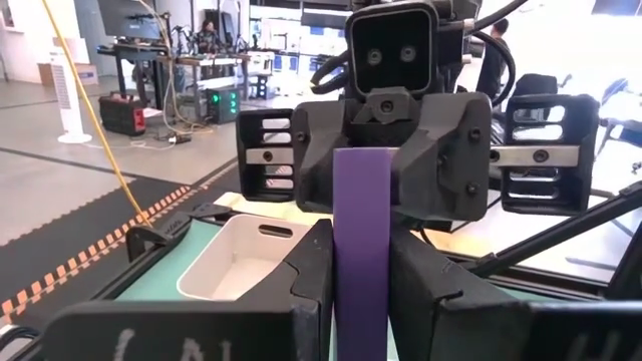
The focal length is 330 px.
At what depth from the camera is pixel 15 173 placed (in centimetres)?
252.3

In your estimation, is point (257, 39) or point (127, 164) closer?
point (127, 164)

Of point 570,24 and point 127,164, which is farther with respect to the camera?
point 570,24

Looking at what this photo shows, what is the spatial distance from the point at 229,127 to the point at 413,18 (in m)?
4.38

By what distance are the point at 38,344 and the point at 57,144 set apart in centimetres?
368.6

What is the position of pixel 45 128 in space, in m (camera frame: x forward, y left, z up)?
(3.523, 3.048, 0.599)

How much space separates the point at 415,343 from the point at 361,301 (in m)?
0.03

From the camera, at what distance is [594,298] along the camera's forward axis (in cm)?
49.6

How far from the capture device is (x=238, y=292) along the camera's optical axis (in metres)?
0.46

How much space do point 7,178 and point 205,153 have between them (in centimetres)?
151.7

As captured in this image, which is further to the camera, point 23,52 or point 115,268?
point 23,52

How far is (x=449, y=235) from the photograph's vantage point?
66.7 centimetres

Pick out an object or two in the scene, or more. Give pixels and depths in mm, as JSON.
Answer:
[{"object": "block", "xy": [363, 231], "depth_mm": 90}]

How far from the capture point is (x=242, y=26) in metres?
4.50

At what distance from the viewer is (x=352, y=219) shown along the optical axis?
0.09 metres

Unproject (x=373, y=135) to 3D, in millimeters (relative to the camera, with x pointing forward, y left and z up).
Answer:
(178, -27, 26)

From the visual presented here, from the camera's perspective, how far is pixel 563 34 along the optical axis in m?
3.56

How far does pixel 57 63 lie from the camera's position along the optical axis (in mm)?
3119
